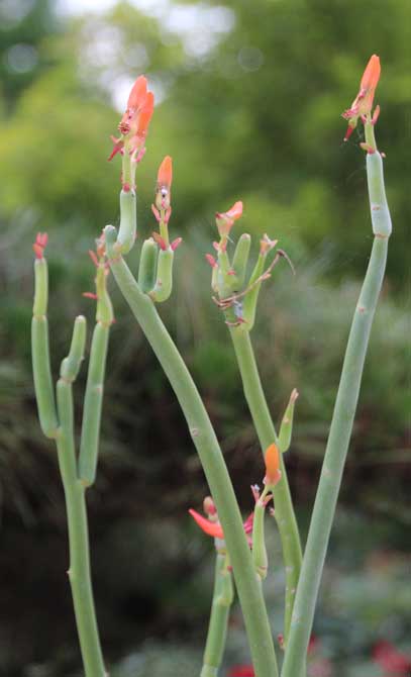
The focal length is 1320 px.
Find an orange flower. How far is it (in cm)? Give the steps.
Location: (134, 119)
Opposite edges: (110, 159), (145, 79)
Size in pixels = √((145 - 110)² + (159 - 79)²) = 87 px
Real size ≈ 3.9 cm
Depth = focal length × real size / size in pixels = 1320 × 3.9 / 87 = 59.2 cm
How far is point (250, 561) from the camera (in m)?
0.601
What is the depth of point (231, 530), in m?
0.593
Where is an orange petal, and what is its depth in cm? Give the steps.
Location: (272, 465)
Opposite edges: (272, 484), (273, 443)
Size in pixels = √((273 - 272)² + (484 - 443)²) = 41 px
Real size ≈ 1.9 cm
Depth = focal length × real size / size in pixels = 1320 × 1.9 / 41 = 61.2 cm
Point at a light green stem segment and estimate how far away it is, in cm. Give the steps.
Location: (282, 486)
Opposite edges: (242, 325), (285, 644)
Size in pixels = √((285 - 242)² + (644 - 325)²) = 322 px
Real size ≈ 15.4 cm
Depth = focal length × real size / size in pixels = 1320 × 15.4 / 322 = 63.1 cm
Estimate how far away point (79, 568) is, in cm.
69.0
